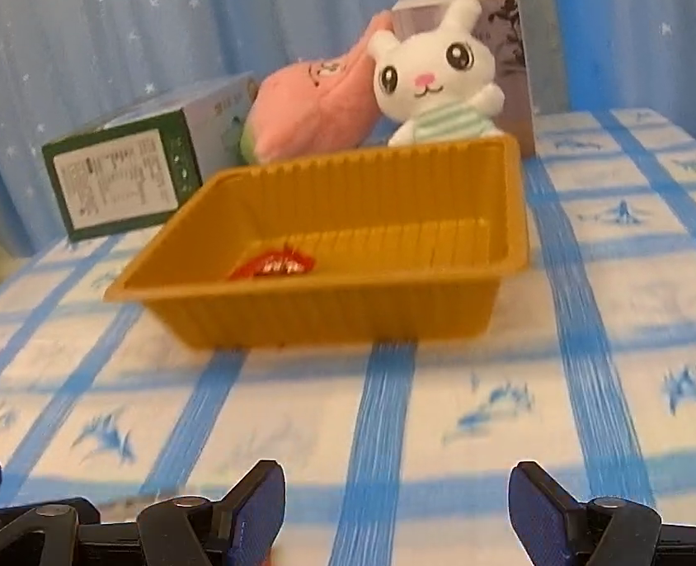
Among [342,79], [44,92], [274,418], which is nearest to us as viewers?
[274,418]

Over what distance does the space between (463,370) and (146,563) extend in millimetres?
290

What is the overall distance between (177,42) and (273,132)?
45.5 centimetres

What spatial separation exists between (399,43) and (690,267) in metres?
0.372

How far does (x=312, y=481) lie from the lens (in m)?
0.298

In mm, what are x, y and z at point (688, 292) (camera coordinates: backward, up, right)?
(-362, -3, 223)

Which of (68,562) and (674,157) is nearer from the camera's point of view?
(68,562)

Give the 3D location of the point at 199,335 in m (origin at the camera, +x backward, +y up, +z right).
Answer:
(-0.417, -0.035, -0.103)

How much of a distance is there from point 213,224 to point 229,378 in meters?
0.174

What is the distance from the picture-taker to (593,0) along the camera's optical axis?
0.744m

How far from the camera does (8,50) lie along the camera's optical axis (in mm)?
1175

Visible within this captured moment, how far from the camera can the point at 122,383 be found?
415 mm

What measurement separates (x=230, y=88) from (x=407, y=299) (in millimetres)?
518

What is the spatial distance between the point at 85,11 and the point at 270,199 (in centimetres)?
80.6

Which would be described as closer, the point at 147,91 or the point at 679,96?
the point at 679,96

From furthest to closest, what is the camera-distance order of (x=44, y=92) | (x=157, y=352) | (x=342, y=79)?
(x=44, y=92), (x=342, y=79), (x=157, y=352)

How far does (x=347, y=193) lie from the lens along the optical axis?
52.8cm

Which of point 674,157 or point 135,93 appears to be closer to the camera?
point 674,157

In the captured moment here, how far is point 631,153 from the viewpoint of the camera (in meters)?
0.598

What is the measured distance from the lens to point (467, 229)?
49.9 centimetres

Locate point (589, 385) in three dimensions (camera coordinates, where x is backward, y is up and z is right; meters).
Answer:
(-0.312, -0.055, 0.130)

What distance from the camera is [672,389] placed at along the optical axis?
0.291 metres

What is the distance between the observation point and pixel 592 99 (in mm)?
806
